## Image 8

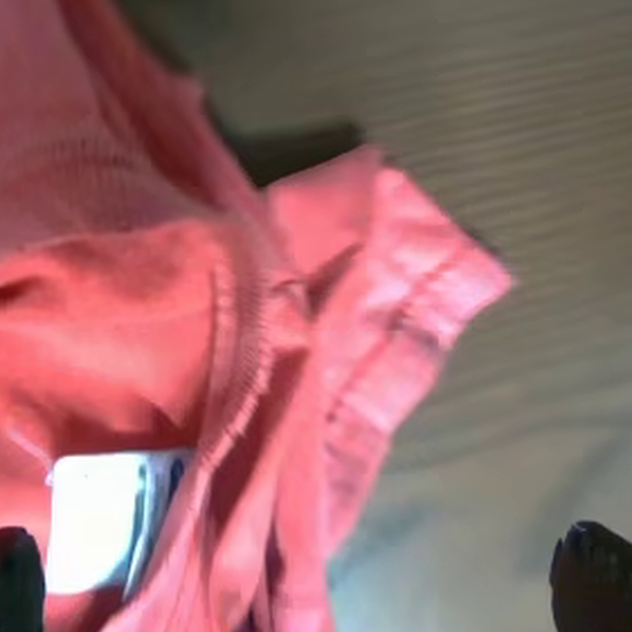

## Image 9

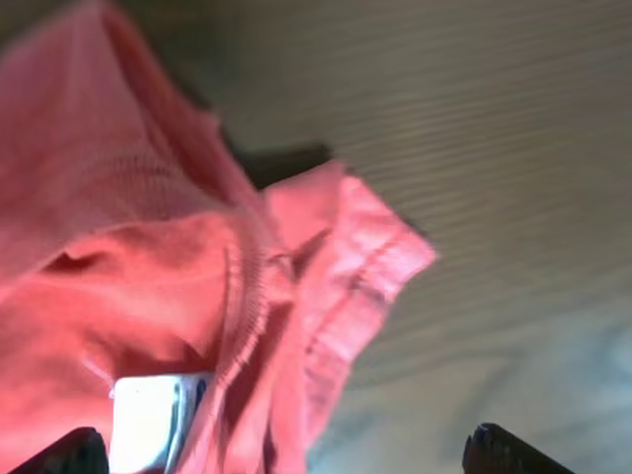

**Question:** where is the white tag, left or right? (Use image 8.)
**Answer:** left

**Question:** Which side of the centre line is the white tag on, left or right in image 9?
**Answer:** left

